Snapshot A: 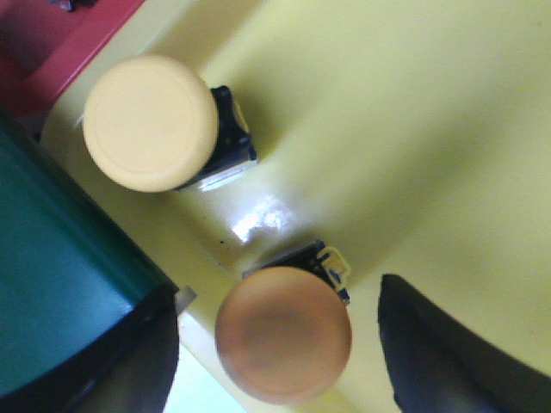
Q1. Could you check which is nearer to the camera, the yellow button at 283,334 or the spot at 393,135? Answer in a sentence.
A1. Of the yellow button at 283,334 and the spot at 393,135, the lower depth value goes to the yellow button at 283,334.

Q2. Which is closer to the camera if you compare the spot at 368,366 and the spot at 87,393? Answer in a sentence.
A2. Of the spot at 368,366 and the spot at 87,393, the lower depth value goes to the spot at 87,393.

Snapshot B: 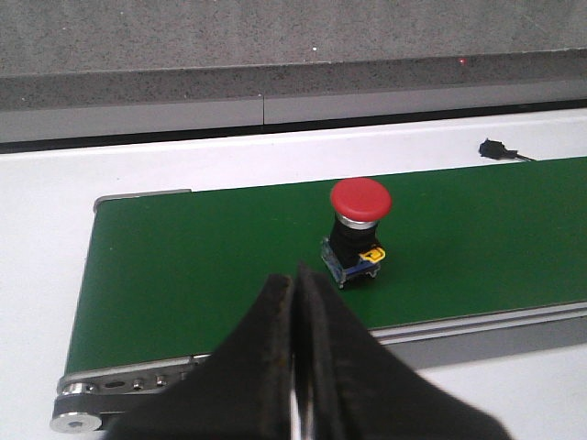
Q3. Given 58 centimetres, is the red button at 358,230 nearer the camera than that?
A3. yes

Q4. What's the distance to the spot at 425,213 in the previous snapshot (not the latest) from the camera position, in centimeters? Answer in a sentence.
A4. The spot at 425,213 in the previous snapshot (not the latest) appears at a camera distance of 18.7 centimetres.

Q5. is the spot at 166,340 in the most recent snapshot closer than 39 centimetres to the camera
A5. yes

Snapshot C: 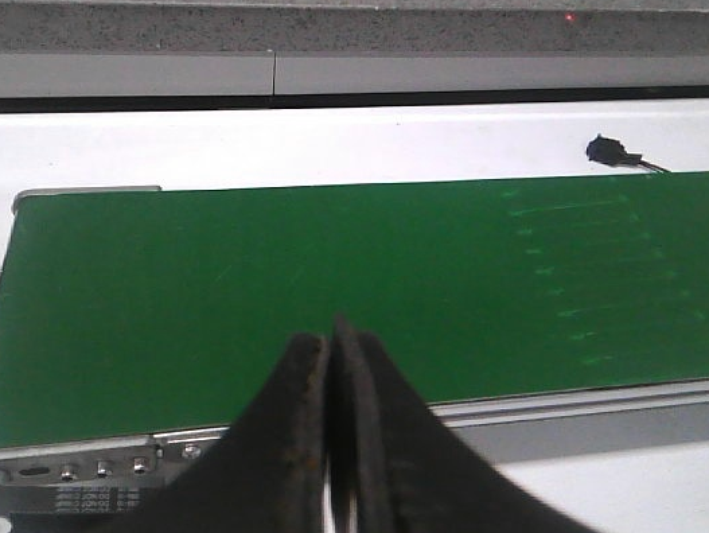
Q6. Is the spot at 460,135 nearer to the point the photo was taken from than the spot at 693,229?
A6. no

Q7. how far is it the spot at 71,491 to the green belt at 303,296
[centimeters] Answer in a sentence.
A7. A string stretched from the spot at 71,491 to the green belt at 303,296 would measure 13.4 centimetres.

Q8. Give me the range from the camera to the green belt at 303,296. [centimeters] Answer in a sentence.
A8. The range from the camera to the green belt at 303,296 is 33.9 centimetres.

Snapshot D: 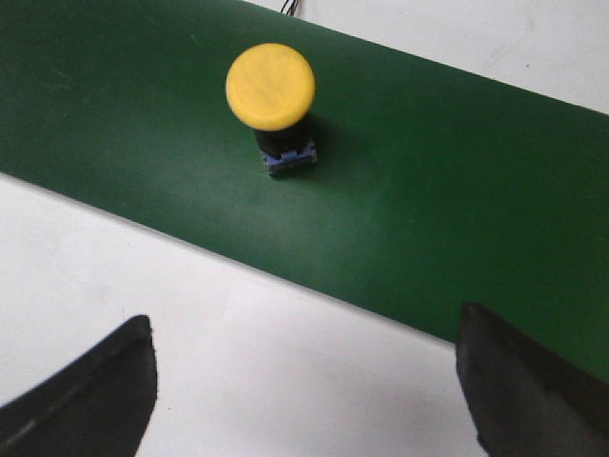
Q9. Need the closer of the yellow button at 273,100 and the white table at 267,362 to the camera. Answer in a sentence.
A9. For the yellow button at 273,100 versus the white table at 267,362, closer to the camera is the yellow button.

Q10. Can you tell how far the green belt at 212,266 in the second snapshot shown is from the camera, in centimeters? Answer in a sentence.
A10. The depth of the green belt at 212,266 in the second snapshot shown is 33.3 centimetres.

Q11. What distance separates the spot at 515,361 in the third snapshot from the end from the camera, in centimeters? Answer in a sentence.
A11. The range from the camera to the spot at 515,361 in the third snapshot from the end is 35.5 centimetres.

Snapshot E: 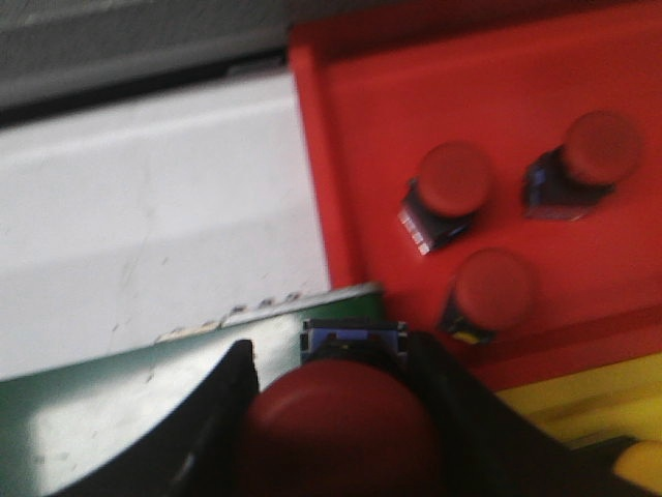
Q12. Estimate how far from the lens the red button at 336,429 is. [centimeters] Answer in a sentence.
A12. The image puts the red button at 336,429 at a depth of 8.2 centimetres.

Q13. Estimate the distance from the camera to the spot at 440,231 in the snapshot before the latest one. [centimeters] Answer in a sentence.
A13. The range from the camera to the spot at 440,231 in the snapshot before the latest one is 25.7 centimetres.

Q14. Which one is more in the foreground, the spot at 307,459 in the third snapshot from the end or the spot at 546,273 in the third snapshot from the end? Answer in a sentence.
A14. Measured from the camera, the closer of the spot at 307,459 in the third snapshot from the end and the spot at 546,273 in the third snapshot from the end is the spot at 307,459 in the third snapshot from the end.

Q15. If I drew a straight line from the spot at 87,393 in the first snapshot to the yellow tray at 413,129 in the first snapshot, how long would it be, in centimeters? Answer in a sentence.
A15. The yellow tray at 413,129 in the first snapshot lies at a distance from the spot at 87,393 in the first snapshot of about 16.2 centimetres.

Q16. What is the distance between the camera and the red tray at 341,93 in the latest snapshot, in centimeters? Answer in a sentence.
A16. The scene depth at the red tray at 341,93 in the latest snapshot is 35.3 centimetres.

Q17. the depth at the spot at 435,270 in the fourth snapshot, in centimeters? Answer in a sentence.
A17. Along the camera's viewing axis, the spot at 435,270 in the fourth snapshot is 25.4 centimetres out.

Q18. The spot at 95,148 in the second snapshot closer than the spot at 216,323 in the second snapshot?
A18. no

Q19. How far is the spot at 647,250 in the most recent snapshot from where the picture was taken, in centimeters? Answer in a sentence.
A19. Relative to the camera, the spot at 647,250 in the most recent snapshot sits at a depth of 31.3 centimetres.

